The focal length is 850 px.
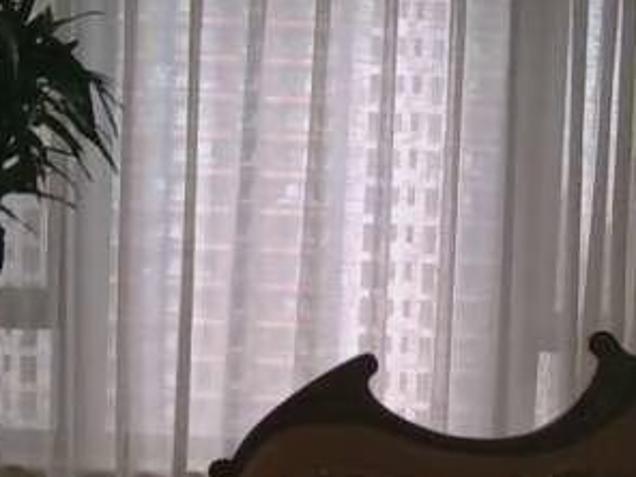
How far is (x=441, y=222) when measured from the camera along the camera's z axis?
2512mm

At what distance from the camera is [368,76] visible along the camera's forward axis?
8.384ft

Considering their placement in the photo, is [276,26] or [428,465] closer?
[428,465]

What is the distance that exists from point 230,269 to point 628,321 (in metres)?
1.194

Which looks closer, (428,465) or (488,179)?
(428,465)

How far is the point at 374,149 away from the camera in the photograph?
2537mm

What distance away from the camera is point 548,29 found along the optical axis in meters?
2.550

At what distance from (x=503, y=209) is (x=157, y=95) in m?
1.064

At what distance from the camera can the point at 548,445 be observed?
6.069ft

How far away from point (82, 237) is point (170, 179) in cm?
31.3

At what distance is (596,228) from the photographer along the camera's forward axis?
8.196 ft

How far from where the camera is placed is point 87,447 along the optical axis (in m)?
2.517

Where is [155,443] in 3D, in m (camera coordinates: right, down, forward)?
(-0.478, 0.607, 2.488)

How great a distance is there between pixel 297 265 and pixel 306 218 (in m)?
0.141

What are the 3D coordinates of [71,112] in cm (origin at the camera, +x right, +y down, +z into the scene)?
(-57.3, -28.8, 208.8)

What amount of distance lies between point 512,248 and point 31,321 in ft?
4.742

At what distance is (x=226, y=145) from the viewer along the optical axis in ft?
8.382

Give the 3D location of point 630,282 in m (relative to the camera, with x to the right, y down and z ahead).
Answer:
(0.938, 0.130, 2.485)

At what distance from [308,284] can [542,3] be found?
1079mm

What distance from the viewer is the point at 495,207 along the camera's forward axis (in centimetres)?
250.9
